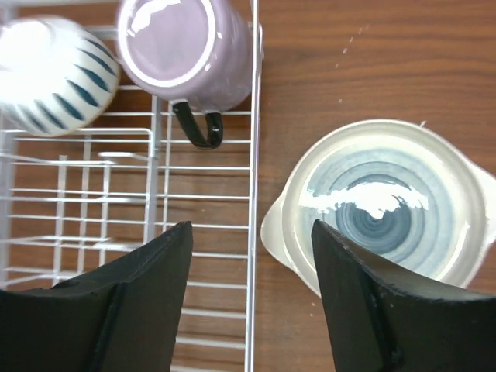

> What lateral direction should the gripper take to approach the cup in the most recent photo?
left
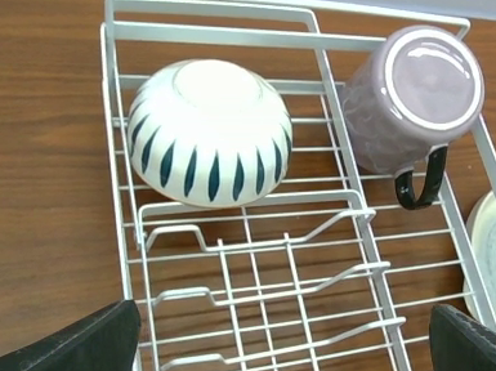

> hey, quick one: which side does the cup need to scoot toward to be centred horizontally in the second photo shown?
left
